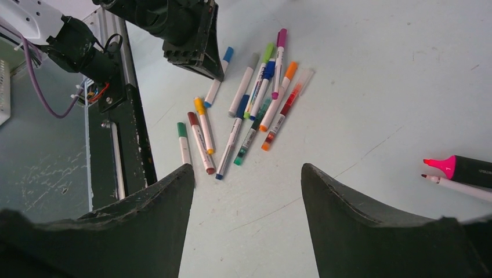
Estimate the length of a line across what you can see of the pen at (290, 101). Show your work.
Real size ≈ 14.1 cm
Endpoints: (263, 149), (310, 69)
Size in pixels = √((310 - 263)² + (149 - 69)²) = 93 px
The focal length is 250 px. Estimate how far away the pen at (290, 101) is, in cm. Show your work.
Depth = focal length · real size / size in pixels = 250 · 14.1 / 93 = 37.9 cm
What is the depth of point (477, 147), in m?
0.271
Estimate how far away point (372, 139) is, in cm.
31.5
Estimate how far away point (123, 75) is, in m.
0.550
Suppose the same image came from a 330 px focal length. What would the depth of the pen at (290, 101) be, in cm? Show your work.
Depth = focal length · real size / size in pixels = 330 · 14.1 / 93 = 50.0 cm
